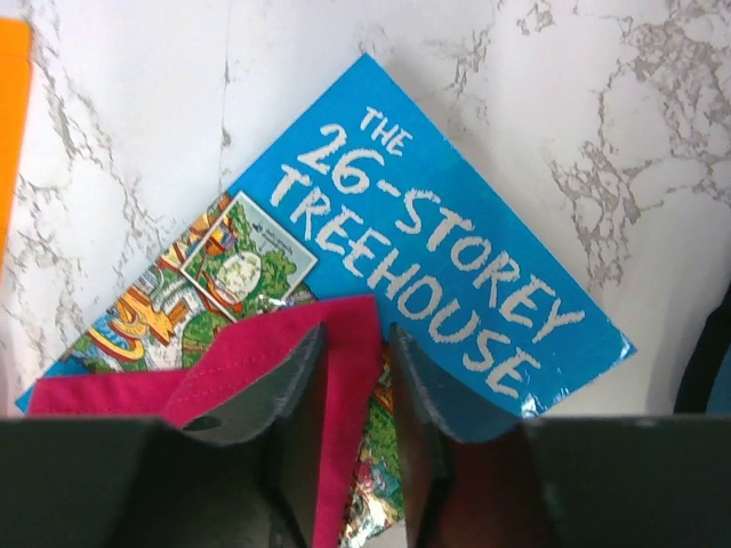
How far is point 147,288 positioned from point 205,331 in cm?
2.9

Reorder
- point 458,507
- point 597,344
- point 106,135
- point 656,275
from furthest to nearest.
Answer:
point 106,135, point 656,275, point 597,344, point 458,507

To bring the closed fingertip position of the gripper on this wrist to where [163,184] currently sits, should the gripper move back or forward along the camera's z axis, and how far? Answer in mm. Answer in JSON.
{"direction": "forward", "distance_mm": 43}

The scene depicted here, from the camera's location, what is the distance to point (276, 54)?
0.180m

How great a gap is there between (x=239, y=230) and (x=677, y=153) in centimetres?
15.6

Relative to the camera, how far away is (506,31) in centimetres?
16.2

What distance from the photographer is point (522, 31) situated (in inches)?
6.35

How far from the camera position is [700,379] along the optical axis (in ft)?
0.458

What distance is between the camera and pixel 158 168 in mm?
193

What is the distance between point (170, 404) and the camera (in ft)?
0.495

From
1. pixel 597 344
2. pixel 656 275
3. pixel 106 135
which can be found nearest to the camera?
pixel 597 344

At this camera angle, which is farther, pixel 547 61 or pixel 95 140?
pixel 95 140

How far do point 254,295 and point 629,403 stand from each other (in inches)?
5.57

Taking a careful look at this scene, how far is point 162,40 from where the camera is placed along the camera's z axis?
0.620ft

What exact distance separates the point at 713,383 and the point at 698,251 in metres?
0.046

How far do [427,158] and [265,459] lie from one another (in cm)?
11.2

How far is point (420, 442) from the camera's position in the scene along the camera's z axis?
81mm

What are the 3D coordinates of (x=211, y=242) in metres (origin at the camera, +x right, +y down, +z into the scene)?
(-0.056, -0.012, 0.164)

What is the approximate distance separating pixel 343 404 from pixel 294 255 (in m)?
0.054

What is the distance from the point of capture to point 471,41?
165mm

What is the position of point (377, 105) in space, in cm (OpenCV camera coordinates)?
(0.5, -5.7, 14.9)

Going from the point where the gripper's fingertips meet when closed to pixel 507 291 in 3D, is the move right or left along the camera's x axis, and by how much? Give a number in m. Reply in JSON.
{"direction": "right", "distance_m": 0.048}

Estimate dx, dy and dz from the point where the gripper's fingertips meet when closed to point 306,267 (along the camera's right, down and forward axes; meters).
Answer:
(-0.018, -0.023, 0.008)

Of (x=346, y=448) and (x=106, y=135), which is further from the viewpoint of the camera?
(x=106, y=135)

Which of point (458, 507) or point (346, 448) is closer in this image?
point (458, 507)

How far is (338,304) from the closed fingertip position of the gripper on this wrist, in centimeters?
1.3

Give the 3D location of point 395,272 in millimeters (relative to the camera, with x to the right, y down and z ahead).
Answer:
(11, -1, 150)
